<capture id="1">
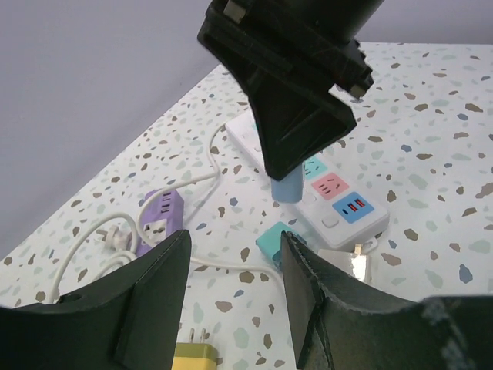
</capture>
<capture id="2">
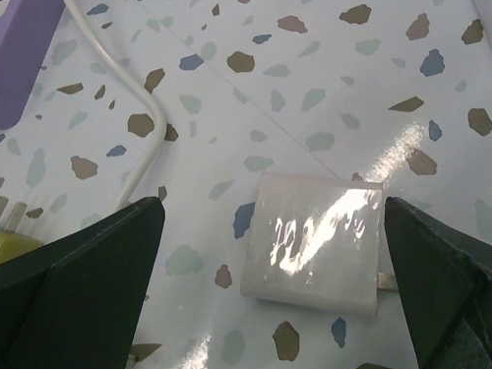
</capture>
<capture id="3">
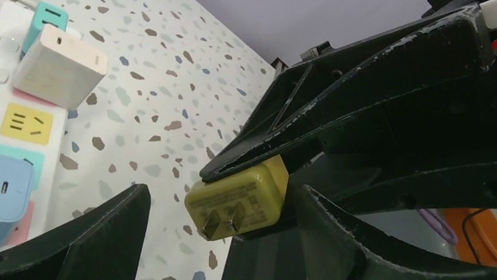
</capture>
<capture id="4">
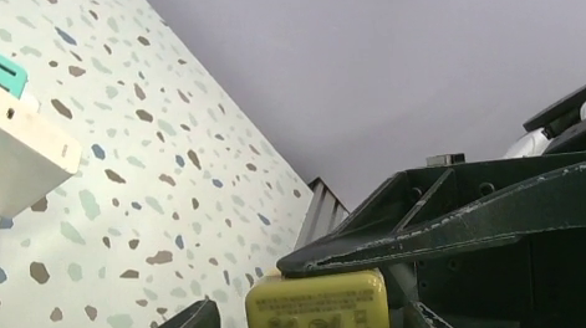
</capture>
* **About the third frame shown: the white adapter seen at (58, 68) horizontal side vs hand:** left
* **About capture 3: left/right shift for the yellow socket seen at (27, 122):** 17 centimeters left
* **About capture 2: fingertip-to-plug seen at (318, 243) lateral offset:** 2 centimeters right
